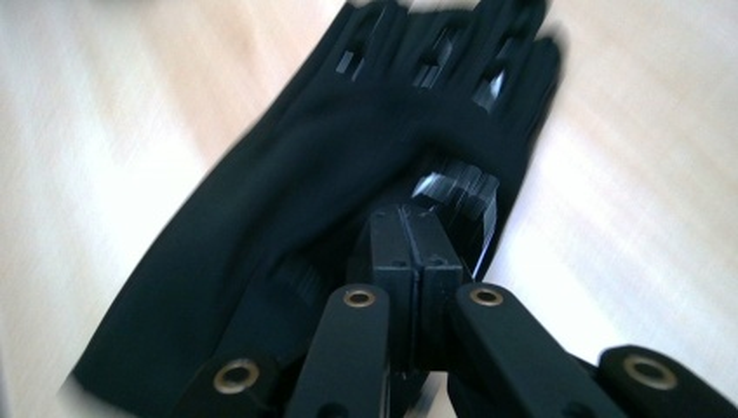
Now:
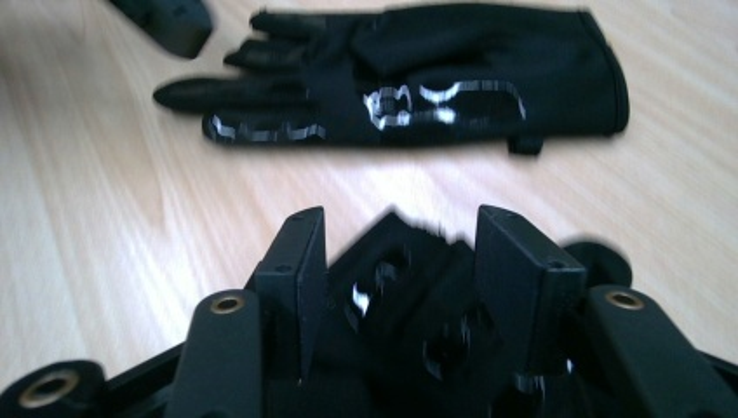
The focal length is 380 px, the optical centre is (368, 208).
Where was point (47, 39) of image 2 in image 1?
out of view
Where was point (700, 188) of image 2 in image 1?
out of view
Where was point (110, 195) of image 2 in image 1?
[197, 38]
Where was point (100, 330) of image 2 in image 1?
[196, 141]
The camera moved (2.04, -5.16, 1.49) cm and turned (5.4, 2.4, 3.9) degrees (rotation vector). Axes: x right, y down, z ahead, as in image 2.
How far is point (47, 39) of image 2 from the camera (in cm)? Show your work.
Match in image 1: out of view, so can't triangulate
Depth ≈ 21.8 cm
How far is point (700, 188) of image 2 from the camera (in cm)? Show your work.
Match in image 1: out of view, so can't triangulate
Depth ≈ 16.1 cm
